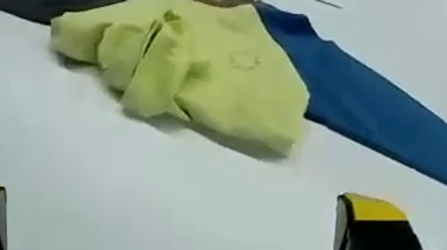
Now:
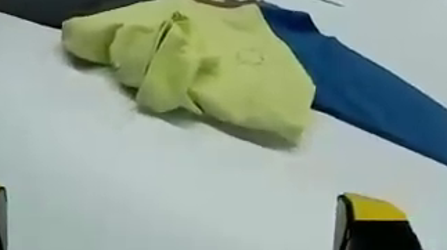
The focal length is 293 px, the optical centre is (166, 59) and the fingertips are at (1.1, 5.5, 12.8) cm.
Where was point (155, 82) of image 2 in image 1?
[141, 86]
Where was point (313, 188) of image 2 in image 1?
[304, 199]
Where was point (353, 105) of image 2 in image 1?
[347, 115]
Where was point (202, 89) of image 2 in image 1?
[190, 94]
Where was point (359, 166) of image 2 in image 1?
[350, 179]
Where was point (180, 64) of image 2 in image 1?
[168, 67]
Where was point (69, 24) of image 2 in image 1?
[59, 21]
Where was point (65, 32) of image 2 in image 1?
[54, 29]
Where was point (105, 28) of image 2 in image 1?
[94, 26]
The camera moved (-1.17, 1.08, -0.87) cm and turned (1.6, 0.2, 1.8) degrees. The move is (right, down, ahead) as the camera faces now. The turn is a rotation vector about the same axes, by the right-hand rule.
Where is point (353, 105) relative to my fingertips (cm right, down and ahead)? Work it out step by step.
In image 1: (347, 115)
Lens distortion: large, but it mostly cancels out here
Corrected for the turn = (347, 115) rotated by (-1.6, -0.2, -1.8) degrees = (348, 118)
Disparity in y = 118 - 105 = 13 px
Pixels from centre = 118 - 59 = 59 px
Depth = (focal length × move down - pixels from centre × move ahead) / disparity = (293 × 1.08 - 59 × (-0.87)) / 13 = (316.44 - (-51.33)) / 13 = 367.77 / 13 = 28.3 cm
Right of the camera ≈ 21.4 cm
Down from the camera ≈ 5.3 cm
Offset = (right, down, depth) - fingertips = (21.4, 5.3, 28.3) - (1.1, 5.5, 12.8) = (20.3, -0.2, 15.5) cm
Between the fingers? no
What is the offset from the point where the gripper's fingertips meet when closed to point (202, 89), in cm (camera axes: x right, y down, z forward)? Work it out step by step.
In image 1: (190, 94)
Lens distortion: small
Corrected for the turn = (190, 94) rotated by (-1.6, -0.2, -1.8) degrees = (190, 102)
Disparity in y = 102 - 89 = 13 px
Pixels from centre = 102 - 59 = 43 px
Depth = (focal length × move down - pixels from centre × move ahead) / disparity = (293 × 1.08 - 43 × (-0.87)) / 13 = (316.44 - (-37.41)) / 13 = 353.85 / 13 = 27.2 cm
Right of the camera = (x - centre x) × depth / focal length = (202 - 166) × 27.2 / 293 = 3.3 cm
Down from the camera = (y - centre y) × depth / focal length = (89 - 59) × 27.2 / 293 = 2.8 cm
Offset = (right, down, depth) - fingertips = (3.3, 2.8, 27.2) - (1.1, 5.5, 12.8) = (2.2, -2.7, 14.4) cm
Between the fingers? no
